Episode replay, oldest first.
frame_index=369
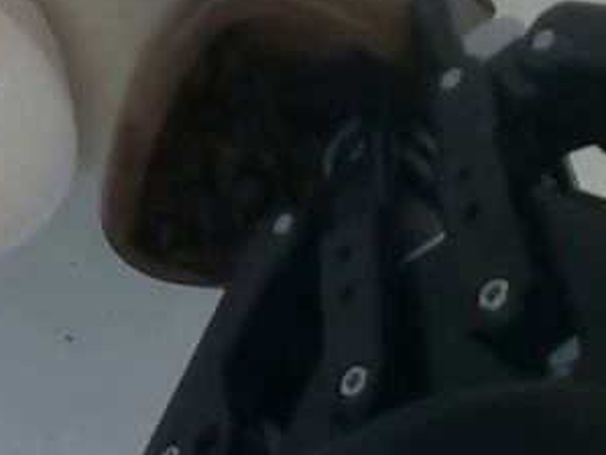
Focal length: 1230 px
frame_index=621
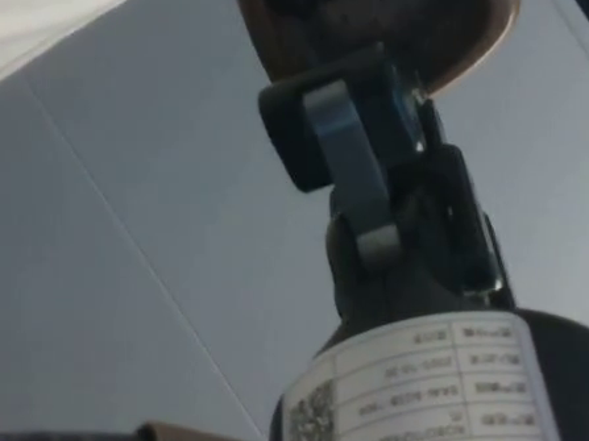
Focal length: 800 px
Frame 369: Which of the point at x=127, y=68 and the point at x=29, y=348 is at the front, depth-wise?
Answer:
point at x=127, y=68
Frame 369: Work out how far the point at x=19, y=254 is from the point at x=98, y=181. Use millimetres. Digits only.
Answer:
51
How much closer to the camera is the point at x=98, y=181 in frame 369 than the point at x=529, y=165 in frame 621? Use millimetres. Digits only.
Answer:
924
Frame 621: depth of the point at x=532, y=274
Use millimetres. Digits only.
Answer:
1396
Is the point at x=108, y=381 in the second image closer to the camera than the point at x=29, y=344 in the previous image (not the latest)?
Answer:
no
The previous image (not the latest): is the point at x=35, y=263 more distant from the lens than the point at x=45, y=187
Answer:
yes
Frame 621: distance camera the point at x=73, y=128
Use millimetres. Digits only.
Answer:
1388
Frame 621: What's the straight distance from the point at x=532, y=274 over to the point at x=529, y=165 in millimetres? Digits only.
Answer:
189
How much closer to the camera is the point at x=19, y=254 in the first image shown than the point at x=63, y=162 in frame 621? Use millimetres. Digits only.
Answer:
918
